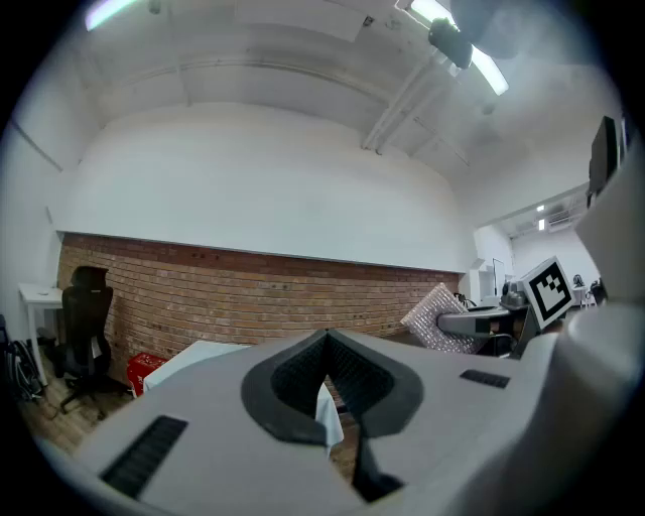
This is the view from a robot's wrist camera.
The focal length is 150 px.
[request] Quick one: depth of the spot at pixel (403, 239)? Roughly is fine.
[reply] 139 cm
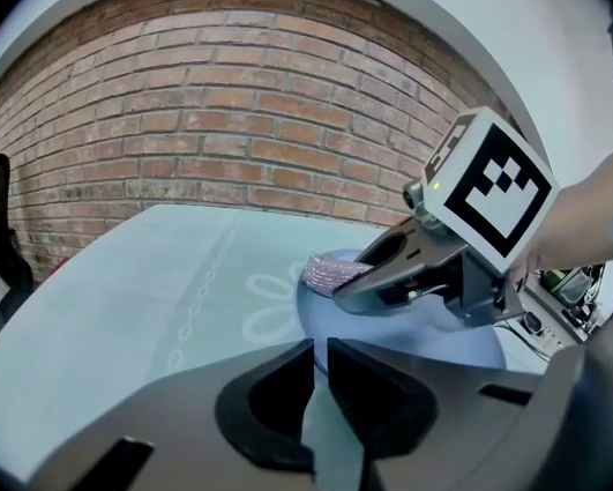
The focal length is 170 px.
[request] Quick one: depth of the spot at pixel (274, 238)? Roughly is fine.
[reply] 32 cm
